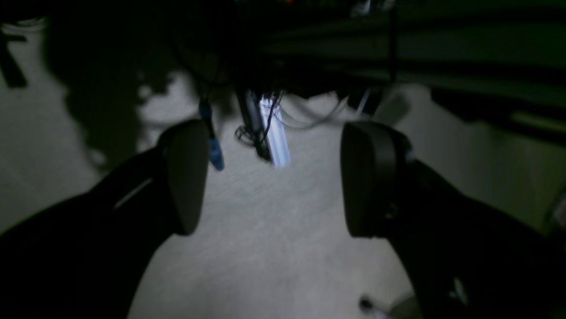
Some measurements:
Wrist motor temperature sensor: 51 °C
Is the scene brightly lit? No, it's quite dark.
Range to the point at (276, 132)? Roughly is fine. approximately 33 inches
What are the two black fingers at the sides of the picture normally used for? They are used for gripping and holding objects.
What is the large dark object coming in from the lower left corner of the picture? It is one of the gripper's black fingers.
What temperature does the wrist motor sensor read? 51 °C
